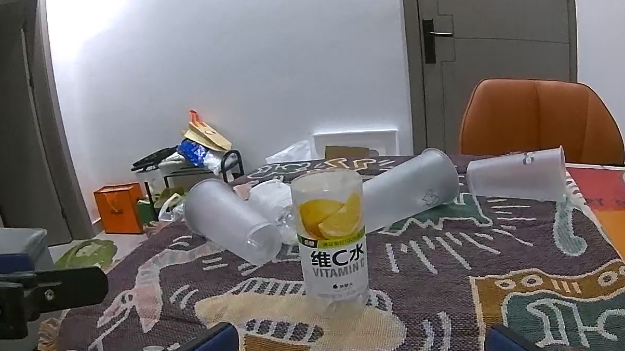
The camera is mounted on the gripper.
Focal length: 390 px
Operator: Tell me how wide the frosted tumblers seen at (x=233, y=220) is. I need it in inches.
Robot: 2.7 inches
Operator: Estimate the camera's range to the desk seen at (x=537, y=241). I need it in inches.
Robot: 17.3 inches
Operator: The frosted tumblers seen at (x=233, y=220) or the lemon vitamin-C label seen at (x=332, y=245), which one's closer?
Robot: the lemon vitamin-C label
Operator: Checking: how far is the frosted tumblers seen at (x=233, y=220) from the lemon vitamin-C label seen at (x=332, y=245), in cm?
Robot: 20.3 centimetres
